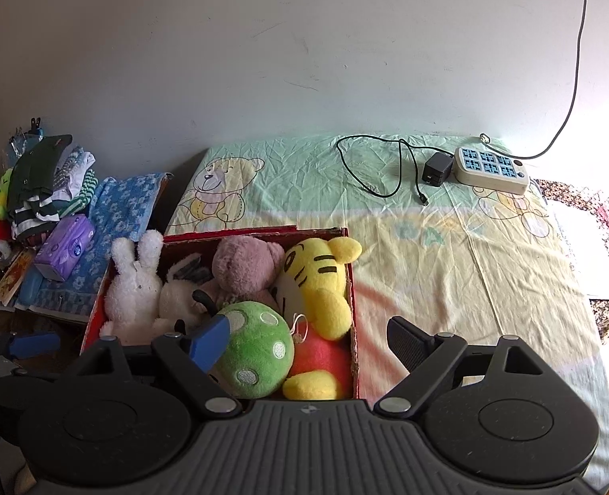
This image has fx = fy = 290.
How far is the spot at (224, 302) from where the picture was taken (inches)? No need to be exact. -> 11 in.
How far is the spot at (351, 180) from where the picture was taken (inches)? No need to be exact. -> 22 in.
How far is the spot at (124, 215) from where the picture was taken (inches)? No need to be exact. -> 24 in.
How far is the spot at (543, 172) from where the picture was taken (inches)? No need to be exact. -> 26 in.
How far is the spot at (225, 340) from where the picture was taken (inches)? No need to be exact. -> 5 in.
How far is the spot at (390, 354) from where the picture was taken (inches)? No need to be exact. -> 14 in.
